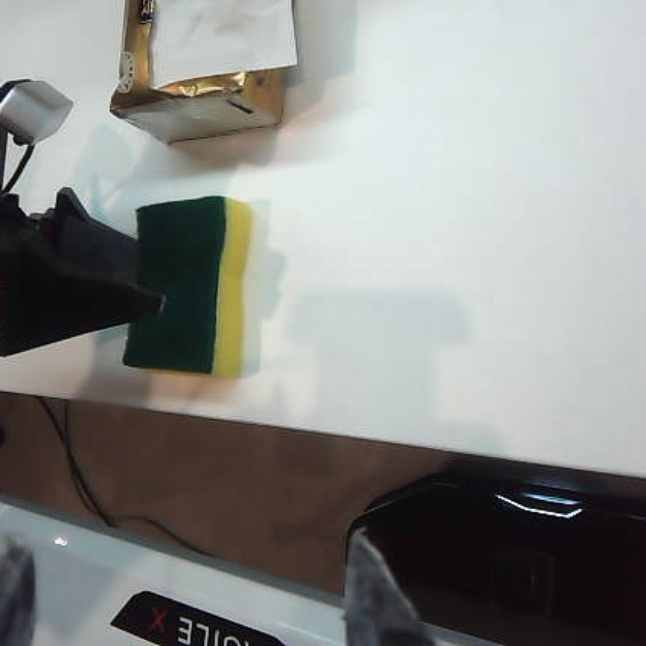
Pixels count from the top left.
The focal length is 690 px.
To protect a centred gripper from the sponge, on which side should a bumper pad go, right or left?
left

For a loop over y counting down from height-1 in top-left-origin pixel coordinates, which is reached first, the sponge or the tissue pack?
the sponge

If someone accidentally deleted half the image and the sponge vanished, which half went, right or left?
left

